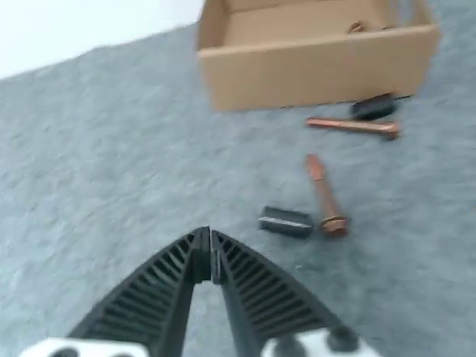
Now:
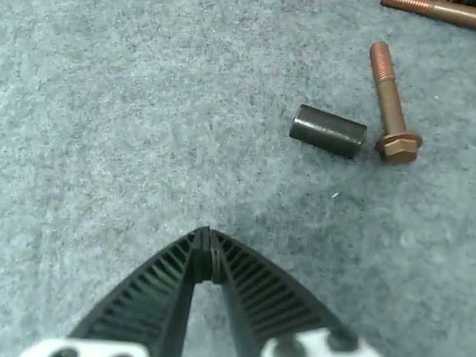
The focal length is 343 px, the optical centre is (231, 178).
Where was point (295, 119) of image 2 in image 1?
[263, 216]
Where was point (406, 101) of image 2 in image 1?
[335, 192]
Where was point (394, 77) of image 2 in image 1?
[323, 177]
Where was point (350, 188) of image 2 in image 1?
[309, 259]
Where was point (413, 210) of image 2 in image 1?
[354, 268]
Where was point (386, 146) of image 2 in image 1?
[325, 226]
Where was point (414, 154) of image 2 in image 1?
[347, 229]
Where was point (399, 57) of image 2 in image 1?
[325, 161]
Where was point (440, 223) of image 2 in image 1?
[375, 275]
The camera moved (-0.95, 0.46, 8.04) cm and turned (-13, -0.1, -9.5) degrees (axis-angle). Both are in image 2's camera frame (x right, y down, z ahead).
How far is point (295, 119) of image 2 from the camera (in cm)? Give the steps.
Match in image 1: (263, 216)
Lens distortion: small
With the camera's turn undone = (263, 216) rotated by (13, 0.1, 9.5) degrees = (263, 143)
Parallax in x = 263 - 295 = -32 px
Pixels from centre = 263 - 231 = 32 px
Depth = (focal length * move right - pixels from centre * move ahead) / parallax = (343 * (-0.95) - 32 * 8.04) / (-32) = (-325.85 - 257.28) / (-32) = -583.13 / (-32) = 18.2 cm
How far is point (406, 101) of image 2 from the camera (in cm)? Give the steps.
Match in image 1: (335, 192)
Lens distortion: small
With the camera's turn undone = (335, 192) rotated by (13, 0.1, 9.5) degrees = (340, 131)
Parallax in x = 340 - 406 = -66 px
Pixels from centre = 340 - 231 = 109 px
Depth = (focal length * move right - pixels from centre * move ahead) / parallax = (343 * (-0.95) - 109 * 8.04) / (-66) = (-325.85 - 876.36) / (-66) = -1202.21 / (-66) = 18.2 cm
